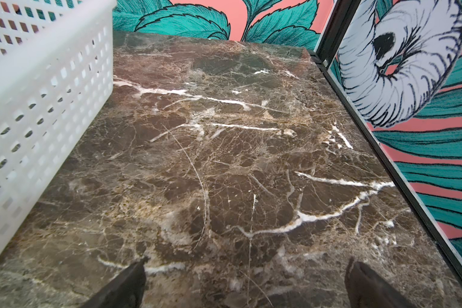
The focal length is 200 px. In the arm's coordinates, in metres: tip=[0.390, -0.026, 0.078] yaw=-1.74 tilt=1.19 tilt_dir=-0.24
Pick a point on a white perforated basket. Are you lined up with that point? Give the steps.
White perforated basket: at (24, 122)
Spot straight below the gripper: (231, 297)
Offset right in the image: about -0.137 m
Offset up in the image: about 0.069 m
Image right, in the arm's axes = (cos(yaw), sin(yaw)) = (cos(-1.74), sin(-1.74)) = (-0.168, -0.986)
Image up, in the arm's axes = (-sin(yaw), cos(yaw)) = (0.986, -0.168)
Move = offset right * image right + offset up * image up = -0.137 * (-0.168, -0.986) + 0.069 * (0.986, -0.168) = (0.091, 0.123) m
Target = tip + move = (0.390, -0.026) + (0.091, 0.123) = (0.481, 0.097) m
Length of the move = sqrt(0.091^2 + 0.123^2) = 0.153 m
Lined up (within 0.02 m)? 0.153 >= 0.02, so no
